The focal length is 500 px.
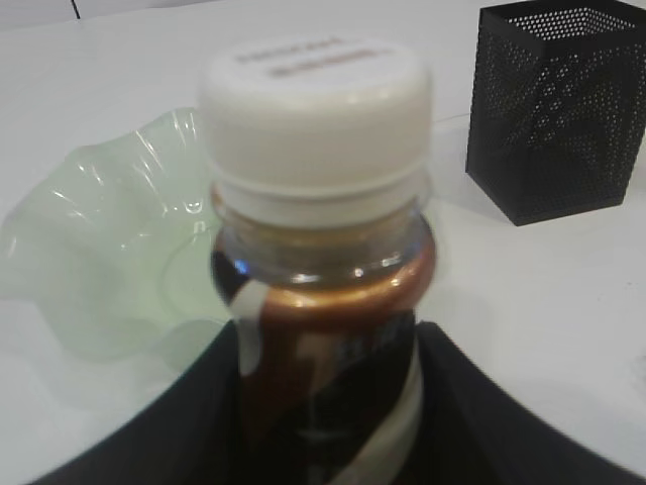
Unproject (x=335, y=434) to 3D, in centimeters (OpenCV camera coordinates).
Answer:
(0.2, 3.3, 8.0)

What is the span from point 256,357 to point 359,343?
0.055 feet

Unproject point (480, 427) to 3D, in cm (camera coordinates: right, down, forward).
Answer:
(2.3, 3.0, 7.5)

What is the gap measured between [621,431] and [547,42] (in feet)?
0.568

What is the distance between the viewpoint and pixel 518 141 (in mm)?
282

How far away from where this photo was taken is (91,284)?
0.259 meters

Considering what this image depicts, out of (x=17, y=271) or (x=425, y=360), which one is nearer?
(x=425, y=360)

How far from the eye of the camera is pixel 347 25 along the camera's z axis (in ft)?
2.262

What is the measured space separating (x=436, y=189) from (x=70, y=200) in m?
0.231

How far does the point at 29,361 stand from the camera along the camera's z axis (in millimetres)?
248

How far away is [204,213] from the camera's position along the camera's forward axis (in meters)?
0.328

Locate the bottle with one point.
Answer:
[318,254]

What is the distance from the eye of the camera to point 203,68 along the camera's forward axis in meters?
0.596

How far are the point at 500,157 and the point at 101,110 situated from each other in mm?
400

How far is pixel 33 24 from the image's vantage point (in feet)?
2.696

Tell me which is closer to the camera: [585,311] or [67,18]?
[585,311]

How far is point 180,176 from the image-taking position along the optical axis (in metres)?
0.330

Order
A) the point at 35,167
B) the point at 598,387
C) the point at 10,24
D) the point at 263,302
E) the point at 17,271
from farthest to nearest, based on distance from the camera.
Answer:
the point at 10,24
the point at 35,167
the point at 17,271
the point at 598,387
the point at 263,302
